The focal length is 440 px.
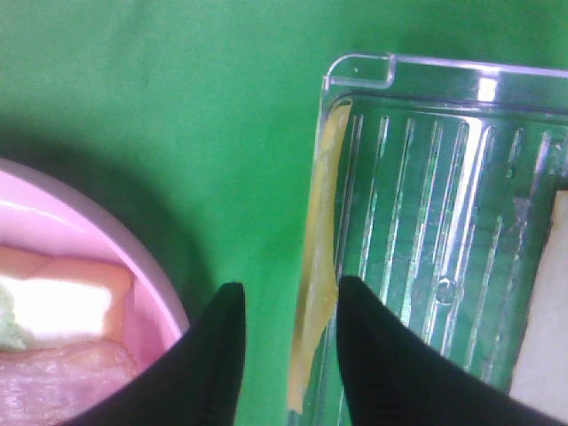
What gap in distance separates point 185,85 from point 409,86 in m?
0.096

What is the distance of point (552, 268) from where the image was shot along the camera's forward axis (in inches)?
7.29

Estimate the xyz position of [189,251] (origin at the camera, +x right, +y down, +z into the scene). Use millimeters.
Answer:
(-45, 26, 212)

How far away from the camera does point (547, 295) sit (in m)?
0.187

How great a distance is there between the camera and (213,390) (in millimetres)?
75

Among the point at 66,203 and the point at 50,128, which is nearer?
the point at 66,203

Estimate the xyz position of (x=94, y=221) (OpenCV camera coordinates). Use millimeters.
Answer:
(-73, 9, 171)

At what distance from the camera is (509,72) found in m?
0.149

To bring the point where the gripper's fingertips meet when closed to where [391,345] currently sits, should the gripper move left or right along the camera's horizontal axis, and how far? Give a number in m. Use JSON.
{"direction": "right", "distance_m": 0.020}

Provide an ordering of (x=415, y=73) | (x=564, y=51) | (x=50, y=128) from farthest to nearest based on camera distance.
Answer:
(x=50, y=128) → (x=564, y=51) → (x=415, y=73)

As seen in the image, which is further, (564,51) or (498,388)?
(498,388)

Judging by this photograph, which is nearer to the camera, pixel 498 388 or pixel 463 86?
pixel 463 86

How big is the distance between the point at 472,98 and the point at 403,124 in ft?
0.135

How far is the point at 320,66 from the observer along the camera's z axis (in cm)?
18.7

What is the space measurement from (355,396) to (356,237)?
0.109m

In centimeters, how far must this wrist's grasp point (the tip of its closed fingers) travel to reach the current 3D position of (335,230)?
8.8

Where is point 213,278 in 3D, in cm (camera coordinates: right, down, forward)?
(-3.4, 3.9, 21.5)

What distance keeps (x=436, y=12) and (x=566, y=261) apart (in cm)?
11.2

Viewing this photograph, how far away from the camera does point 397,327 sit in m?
0.090

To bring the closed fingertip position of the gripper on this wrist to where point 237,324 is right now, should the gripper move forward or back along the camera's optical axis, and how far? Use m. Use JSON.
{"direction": "back", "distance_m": 0.018}

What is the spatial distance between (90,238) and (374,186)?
133 millimetres

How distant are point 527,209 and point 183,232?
15.5 centimetres

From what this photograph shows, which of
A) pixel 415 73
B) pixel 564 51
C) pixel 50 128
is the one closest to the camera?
pixel 415 73

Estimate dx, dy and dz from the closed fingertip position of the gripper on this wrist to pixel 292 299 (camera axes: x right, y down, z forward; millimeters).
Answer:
(4, 18, 95)

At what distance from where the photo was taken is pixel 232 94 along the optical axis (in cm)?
19.2

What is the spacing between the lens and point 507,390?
0.214 m

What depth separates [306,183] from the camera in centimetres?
20.0
